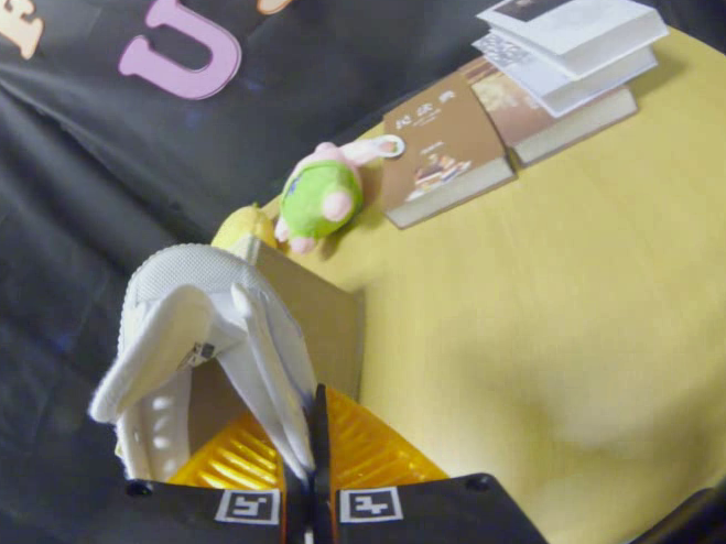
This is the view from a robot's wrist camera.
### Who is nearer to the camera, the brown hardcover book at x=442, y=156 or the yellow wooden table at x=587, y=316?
The yellow wooden table.

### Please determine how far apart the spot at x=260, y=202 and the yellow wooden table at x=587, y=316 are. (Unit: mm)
992 mm.

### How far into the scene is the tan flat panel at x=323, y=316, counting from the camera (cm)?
35.8 cm.

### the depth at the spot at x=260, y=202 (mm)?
1059 mm.

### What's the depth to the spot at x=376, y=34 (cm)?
60.6 cm.

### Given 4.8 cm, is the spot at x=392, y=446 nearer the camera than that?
No.

